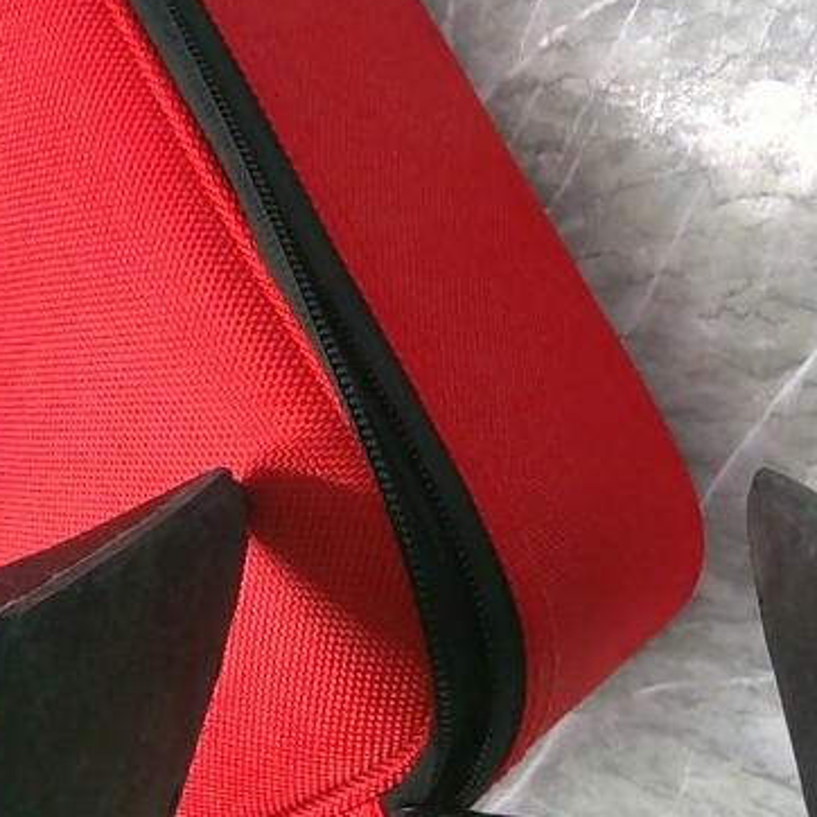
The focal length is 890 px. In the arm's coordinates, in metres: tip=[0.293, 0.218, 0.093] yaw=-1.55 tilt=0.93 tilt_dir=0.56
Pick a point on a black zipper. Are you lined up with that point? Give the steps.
Black zipper: at (452, 565)
Spot straight below the gripper: (496, 492)
Gap right in the picture ≈ 0.001 m
Gap up in the picture ≈ -0.008 m
Picture right, in the arm's axes = (cos(yaw), sin(yaw)) = (cos(-1.55), sin(-1.55)) = (0.021, -1.000)
Picture up, in the arm's axes = (-sin(yaw), cos(yaw)) = (1.000, 0.021)
Move = gap right × picture right + gap up × picture up = 0.001 × (0.021, -1.000) + (-0.008) × (1.000, 0.021) = (-0.008, -0.001) m
Goal = tip + move = (0.293, 0.218) + (-0.008, -0.001) = (0.285, 0.217) m
Length of the move = √((-0.008)² + (-0.001)²) = 0.008 m
Lined up (within 0.02 m)? 0.008 < 0.02, so yes
